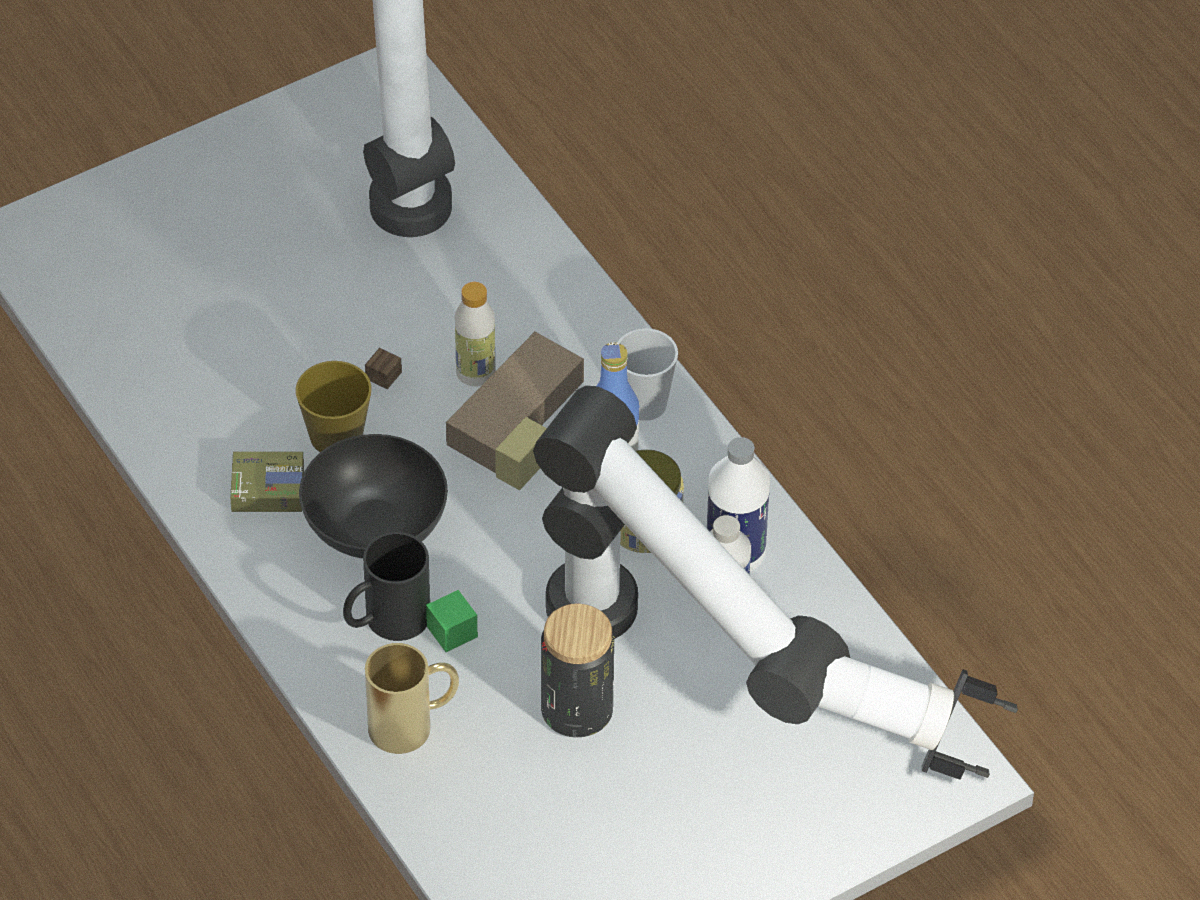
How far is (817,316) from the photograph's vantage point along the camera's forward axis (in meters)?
6.363

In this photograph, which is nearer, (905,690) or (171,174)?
(905,690)

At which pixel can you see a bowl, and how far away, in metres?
[372,491], 5.207 metres

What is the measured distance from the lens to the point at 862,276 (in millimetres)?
6413

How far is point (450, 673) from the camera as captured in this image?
4.945 m

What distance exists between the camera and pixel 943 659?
5977 mm

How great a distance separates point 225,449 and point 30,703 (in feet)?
2.656

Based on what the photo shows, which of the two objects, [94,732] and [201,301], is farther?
[94,732]

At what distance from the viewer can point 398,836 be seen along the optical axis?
16.092 feet

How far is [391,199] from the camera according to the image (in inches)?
213.46

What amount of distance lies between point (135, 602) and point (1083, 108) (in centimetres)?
164.5

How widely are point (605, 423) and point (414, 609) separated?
357 millimetres

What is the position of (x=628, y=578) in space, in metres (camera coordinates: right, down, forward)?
(0.033, 0.147, 5.092)

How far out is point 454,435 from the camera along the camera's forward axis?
5.234 m

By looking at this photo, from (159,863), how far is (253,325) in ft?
2.623

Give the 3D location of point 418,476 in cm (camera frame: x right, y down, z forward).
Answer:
(-21.2, 3.1, 519.2)

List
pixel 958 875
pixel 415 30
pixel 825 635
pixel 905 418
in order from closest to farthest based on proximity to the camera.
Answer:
pixel 825 635 → pixel 415 30 → pixel 958 875 → pixel 905 418

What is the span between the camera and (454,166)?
5.430 metres

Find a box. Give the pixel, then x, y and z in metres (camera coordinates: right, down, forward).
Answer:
[266, 481], at (-0.390, 0.037, 5.188)
